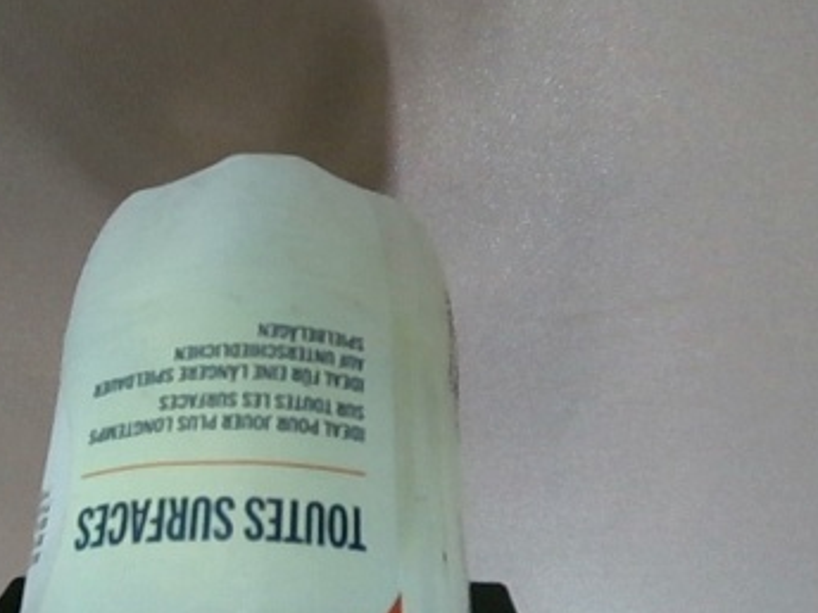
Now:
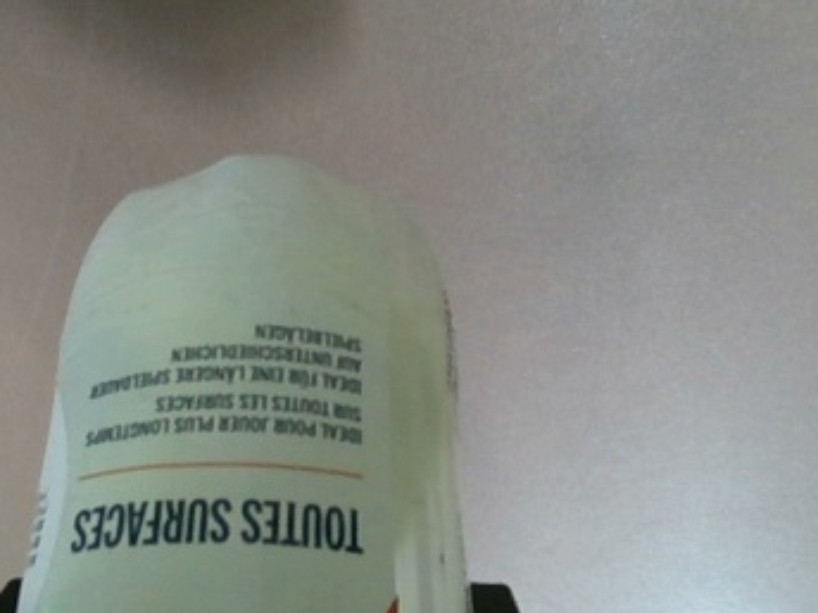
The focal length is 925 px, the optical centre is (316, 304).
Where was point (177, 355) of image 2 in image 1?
moved
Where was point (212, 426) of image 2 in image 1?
moved
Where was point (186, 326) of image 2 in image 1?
moved
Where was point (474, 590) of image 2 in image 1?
on the gripper
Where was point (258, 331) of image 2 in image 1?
moved
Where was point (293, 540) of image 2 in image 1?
moved
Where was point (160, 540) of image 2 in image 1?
moved
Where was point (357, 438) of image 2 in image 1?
moved
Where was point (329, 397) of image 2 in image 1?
moved
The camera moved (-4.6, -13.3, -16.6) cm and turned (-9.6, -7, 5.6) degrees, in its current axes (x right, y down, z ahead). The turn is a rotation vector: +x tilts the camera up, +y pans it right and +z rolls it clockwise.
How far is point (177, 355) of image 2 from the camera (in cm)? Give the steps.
Same point in image 1: it moved, so can't triangulate
Estimated depth ≈ 12.4 cm
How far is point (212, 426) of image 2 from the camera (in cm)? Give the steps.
Same point in image 1: it moved, so can't triangulate
Estimated depth ≈ 11.7 cm
